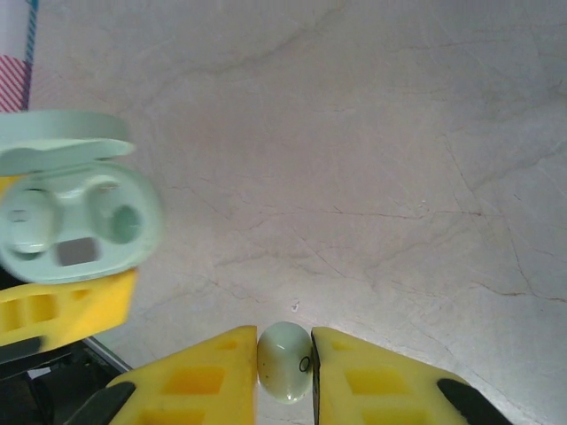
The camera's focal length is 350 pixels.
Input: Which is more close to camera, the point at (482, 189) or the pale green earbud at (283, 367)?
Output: the pale green earbud at (283, 367)
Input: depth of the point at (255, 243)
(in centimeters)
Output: roughly 31.9 centimeters
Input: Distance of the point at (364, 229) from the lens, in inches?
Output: roughly 10.5 inches
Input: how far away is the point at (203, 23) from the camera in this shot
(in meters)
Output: roughly 0.344 meters
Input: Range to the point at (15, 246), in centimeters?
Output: roughly 11.6 centimeters
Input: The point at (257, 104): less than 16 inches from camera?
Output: yes
